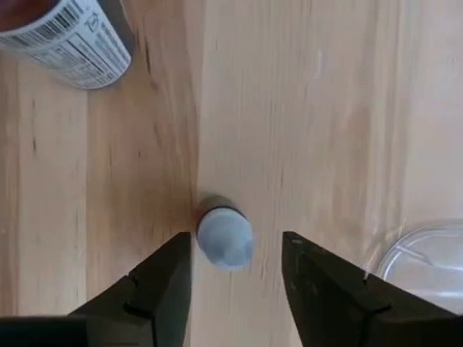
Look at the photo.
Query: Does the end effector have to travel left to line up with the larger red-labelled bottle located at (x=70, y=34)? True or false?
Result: True.
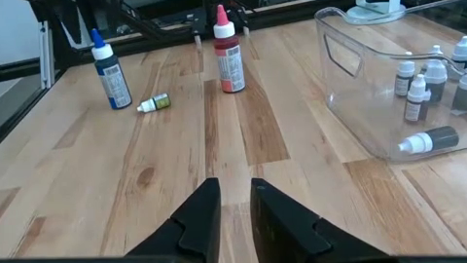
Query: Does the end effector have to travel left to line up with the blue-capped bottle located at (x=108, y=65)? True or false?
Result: True.
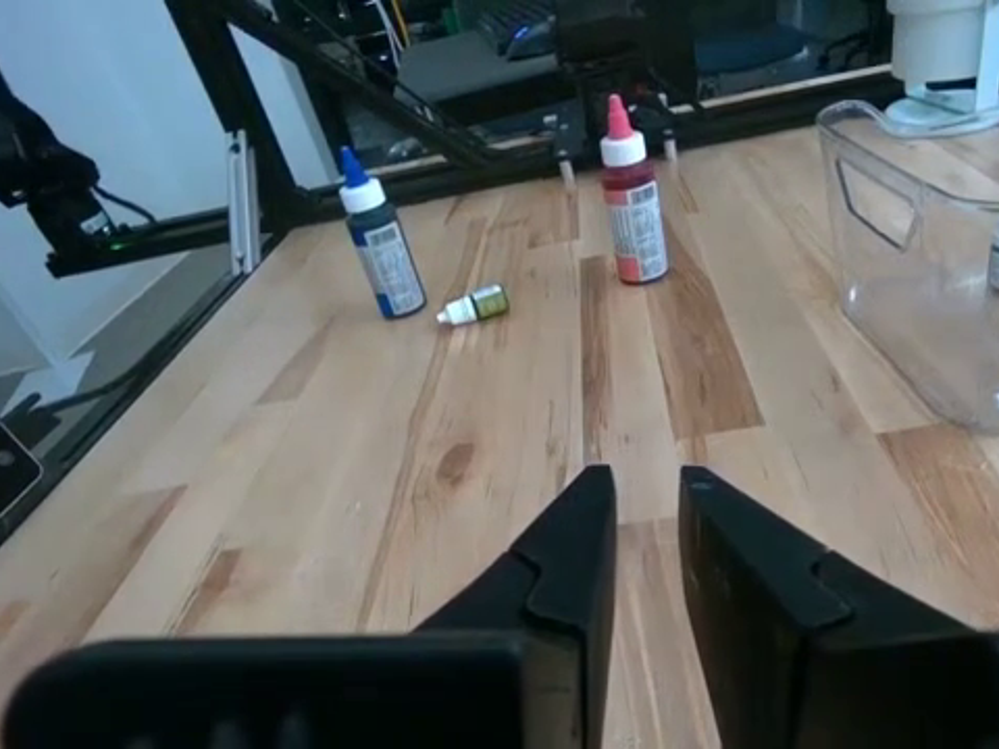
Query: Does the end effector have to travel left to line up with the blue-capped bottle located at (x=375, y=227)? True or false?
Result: True.
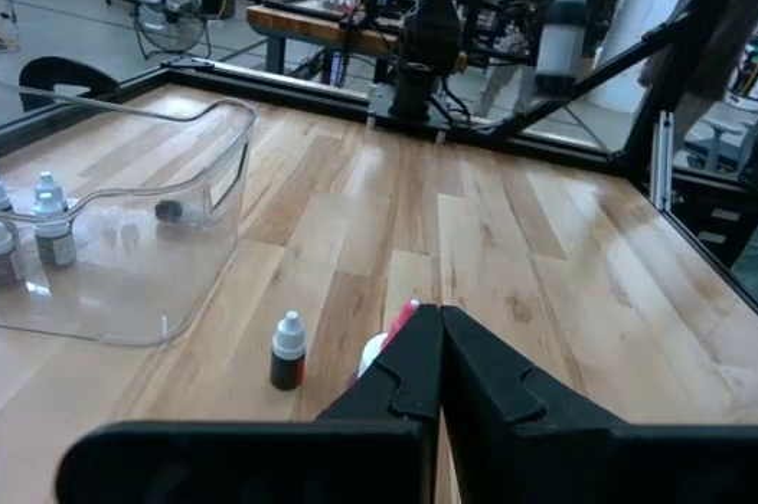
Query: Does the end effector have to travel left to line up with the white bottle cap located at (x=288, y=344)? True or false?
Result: True.
